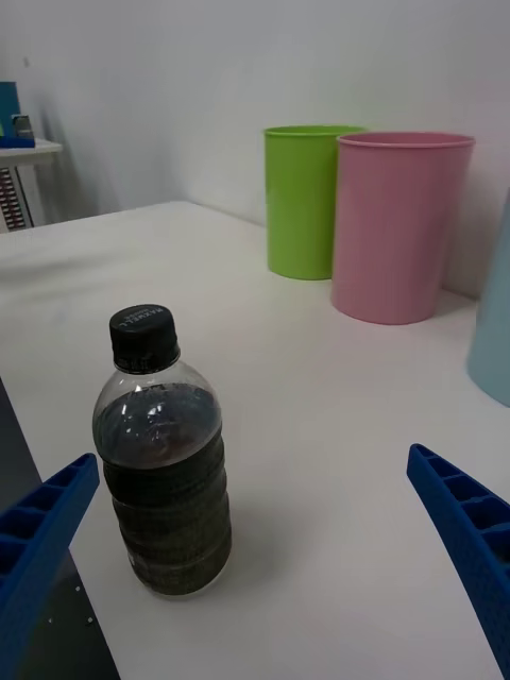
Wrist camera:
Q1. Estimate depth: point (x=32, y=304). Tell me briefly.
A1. The camera is 64.1 cm from point (x=32, y=304).

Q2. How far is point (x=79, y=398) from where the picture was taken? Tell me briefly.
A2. Point (x=79, y=398) sits about 43.7 cm away.

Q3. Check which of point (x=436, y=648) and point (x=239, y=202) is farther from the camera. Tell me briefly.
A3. Point (x=239, y=202) sits farther back.

